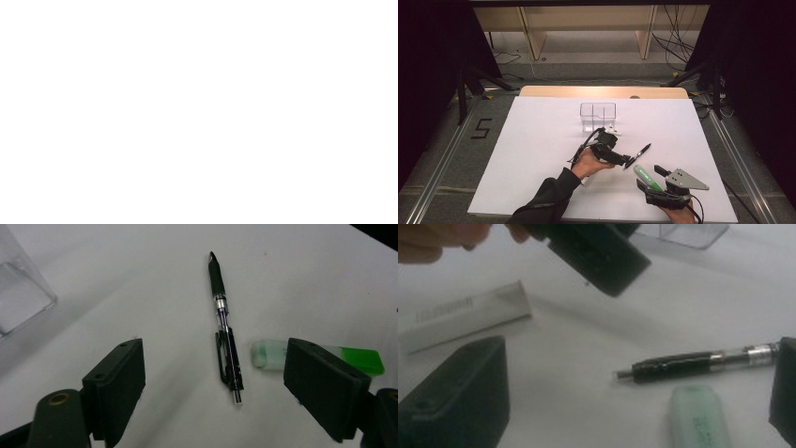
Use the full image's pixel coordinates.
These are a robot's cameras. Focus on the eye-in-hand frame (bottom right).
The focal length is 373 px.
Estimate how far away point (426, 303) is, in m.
0.296
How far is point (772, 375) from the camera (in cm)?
20.9
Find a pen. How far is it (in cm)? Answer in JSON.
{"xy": [746, 356], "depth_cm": 21.4}
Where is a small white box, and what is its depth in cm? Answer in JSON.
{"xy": [462, 313], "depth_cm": 24.6}
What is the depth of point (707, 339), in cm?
23.7
